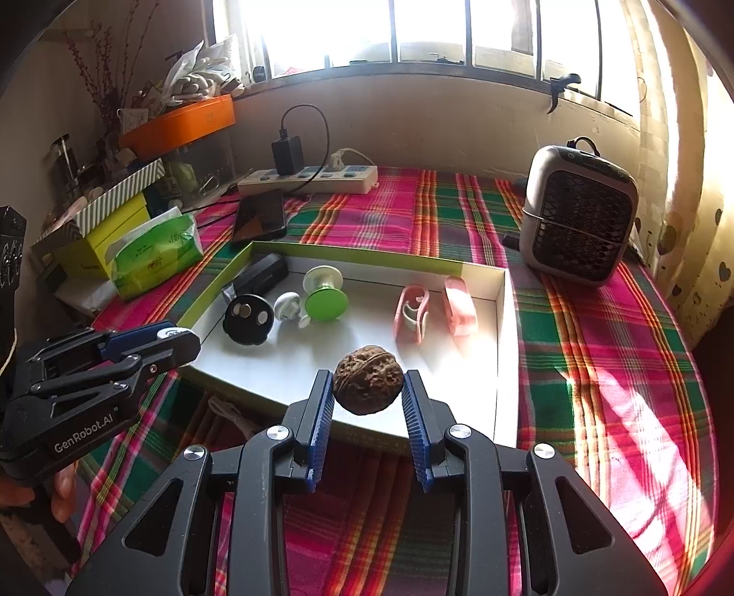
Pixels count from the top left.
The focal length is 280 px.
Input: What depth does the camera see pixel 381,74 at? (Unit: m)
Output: 0.40 m
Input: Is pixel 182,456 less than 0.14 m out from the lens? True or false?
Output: True
